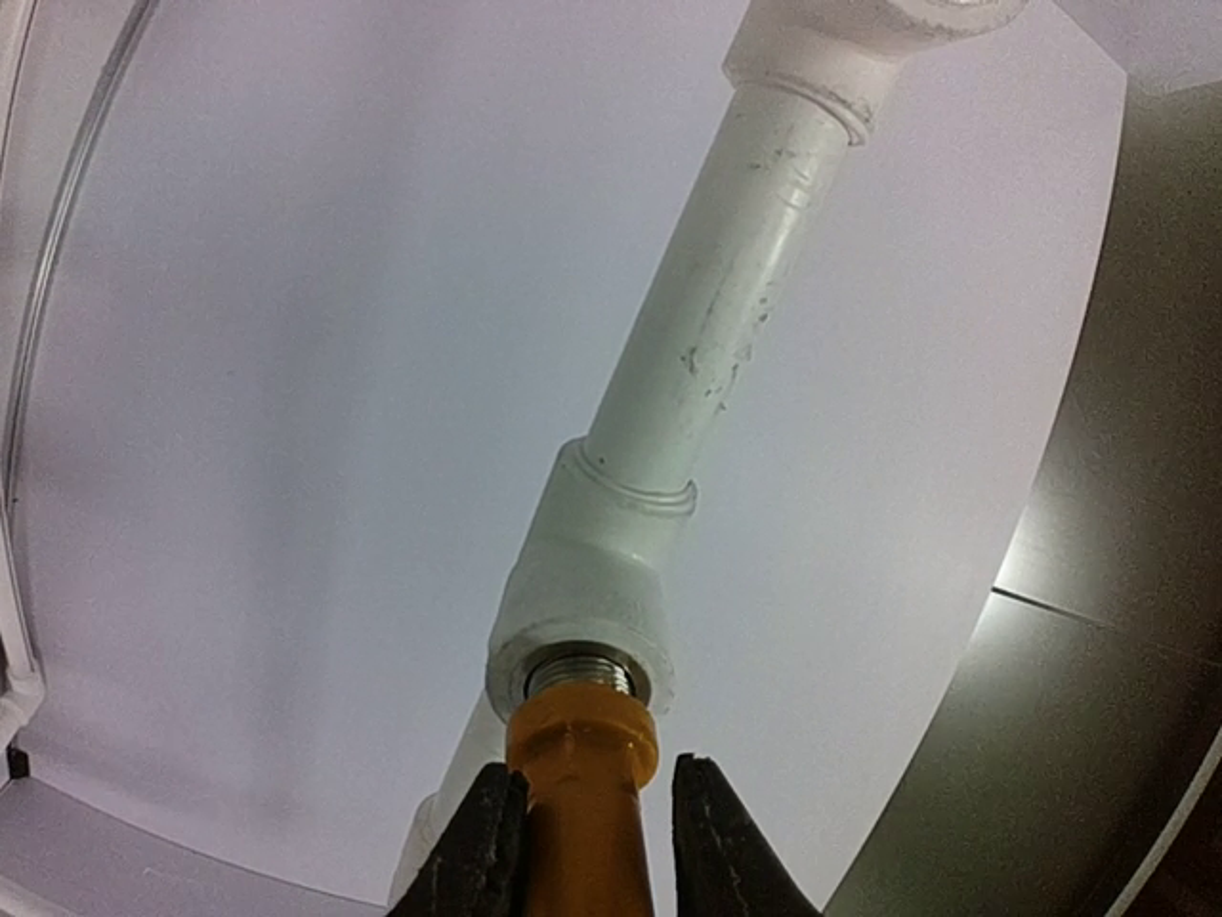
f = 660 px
Measured across, the white tube at 778,148 comes to 1.0 inches.
Measured from the camera, the white tube at 778,148 is 4.4 inches away.
